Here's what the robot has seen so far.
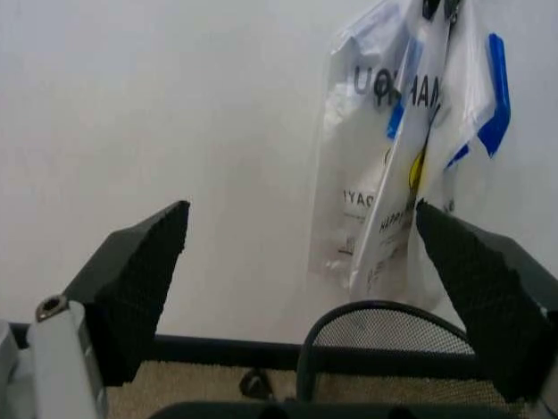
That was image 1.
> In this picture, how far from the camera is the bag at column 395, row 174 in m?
Estimated at 0.395 meters.
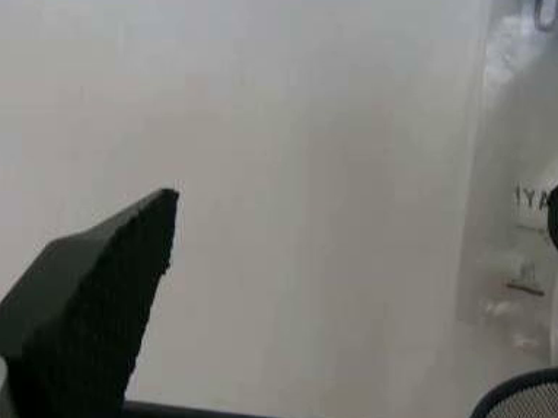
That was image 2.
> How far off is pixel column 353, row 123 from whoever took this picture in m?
0.490 meters.
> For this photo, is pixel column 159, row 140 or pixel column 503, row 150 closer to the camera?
Going with pixel column 503, row 150.
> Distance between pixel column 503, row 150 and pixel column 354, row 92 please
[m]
That's roughly 0.154 meters.
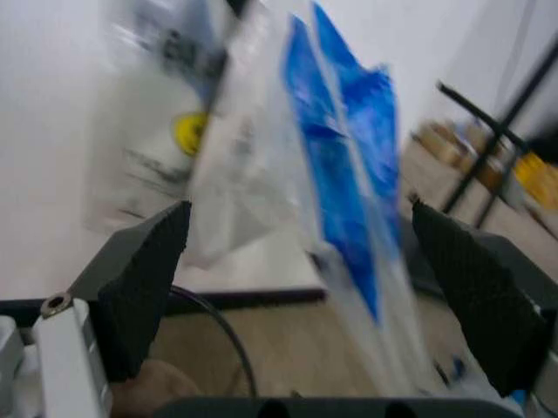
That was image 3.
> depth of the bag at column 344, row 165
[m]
It's about 0.234 meters away.
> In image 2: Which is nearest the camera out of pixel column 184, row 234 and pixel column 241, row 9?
Pixel column 241, row 9 is closer to the camera.
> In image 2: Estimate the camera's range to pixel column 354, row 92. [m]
Around 0.480 meters.
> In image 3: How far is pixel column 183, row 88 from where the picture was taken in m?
Approximately 0.398 meters.
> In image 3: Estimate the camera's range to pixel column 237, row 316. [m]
Depth: 0.733 meters.
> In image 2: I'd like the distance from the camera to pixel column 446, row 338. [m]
I'd say 0.540 meters.
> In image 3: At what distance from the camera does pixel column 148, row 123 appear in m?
Pixel column 148, row 123 sits about 0.402 meters away.
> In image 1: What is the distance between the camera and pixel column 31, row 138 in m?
Pixel column 31, row 138 sits about 0.470 meters away.
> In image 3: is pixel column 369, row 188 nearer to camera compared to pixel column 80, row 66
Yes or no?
yes
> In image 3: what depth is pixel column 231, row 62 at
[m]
Estimated at 0.376 meters.
